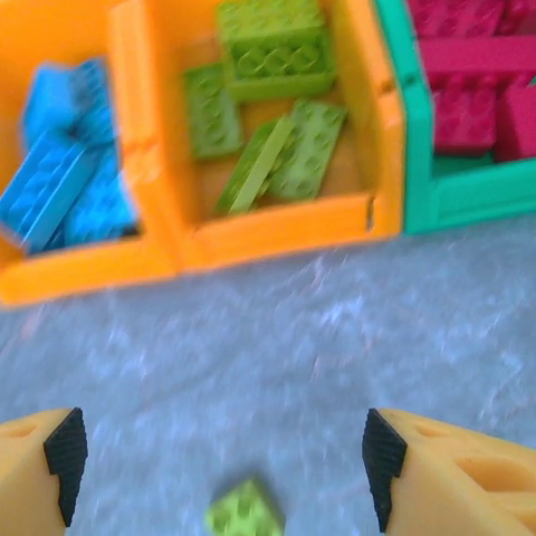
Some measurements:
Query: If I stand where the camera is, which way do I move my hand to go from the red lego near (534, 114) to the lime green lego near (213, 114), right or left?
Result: left
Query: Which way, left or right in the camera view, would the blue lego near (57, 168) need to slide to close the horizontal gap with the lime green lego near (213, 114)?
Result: right
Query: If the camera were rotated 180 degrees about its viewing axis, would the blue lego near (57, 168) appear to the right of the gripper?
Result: yes
